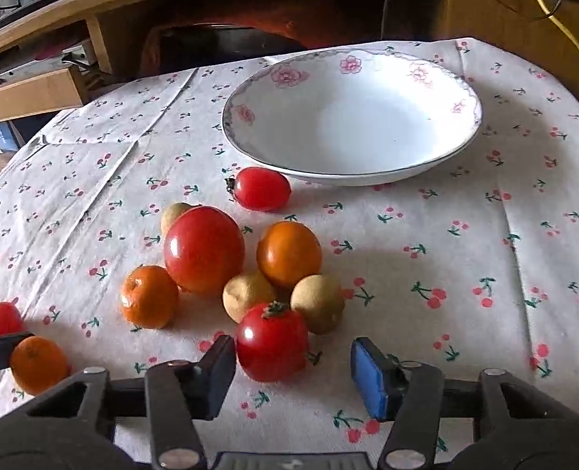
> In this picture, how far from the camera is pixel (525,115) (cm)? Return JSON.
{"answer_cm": 27.3}
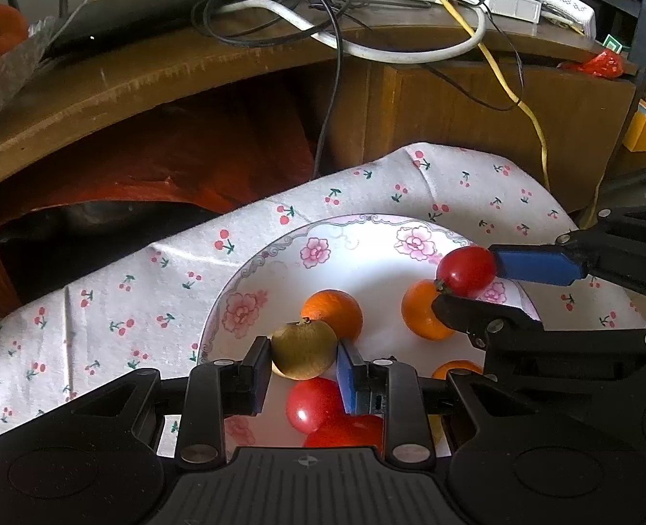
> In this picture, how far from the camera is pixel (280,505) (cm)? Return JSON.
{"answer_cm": 4.7}
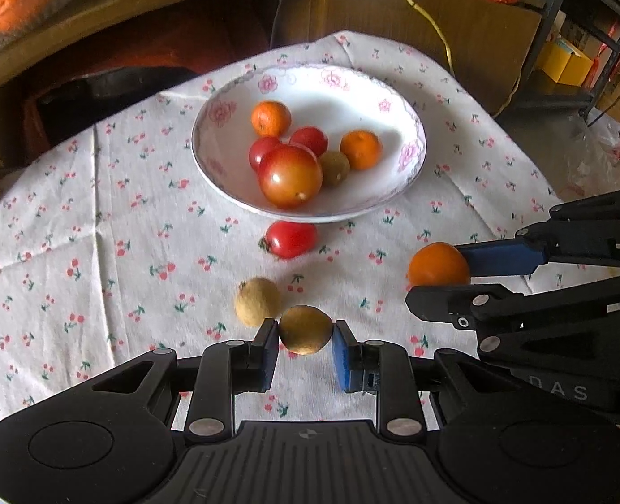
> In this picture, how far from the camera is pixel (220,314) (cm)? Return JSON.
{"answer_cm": 20.6}
